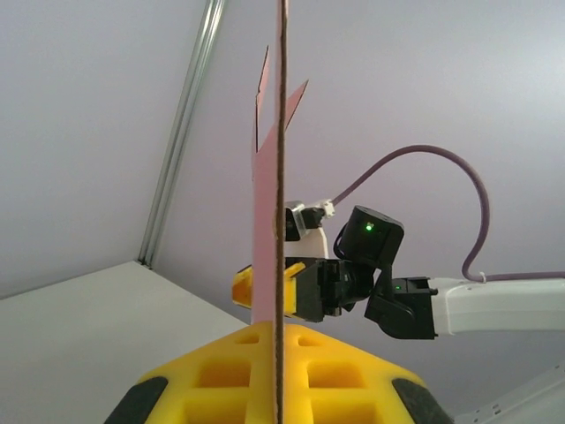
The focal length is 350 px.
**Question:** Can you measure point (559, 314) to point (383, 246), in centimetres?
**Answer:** Around 18.9 centimetres, point to point.

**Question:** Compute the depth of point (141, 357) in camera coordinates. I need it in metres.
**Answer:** It's 0.600 metres away.

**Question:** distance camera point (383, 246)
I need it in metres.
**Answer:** Its depth is about 0.386 metres.

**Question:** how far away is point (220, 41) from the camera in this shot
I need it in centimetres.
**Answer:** 83.6 centimetres from the camera.

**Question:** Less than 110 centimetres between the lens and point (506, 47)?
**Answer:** Yes

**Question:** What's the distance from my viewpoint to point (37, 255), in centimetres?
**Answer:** Approximately 70.1 centimetres.

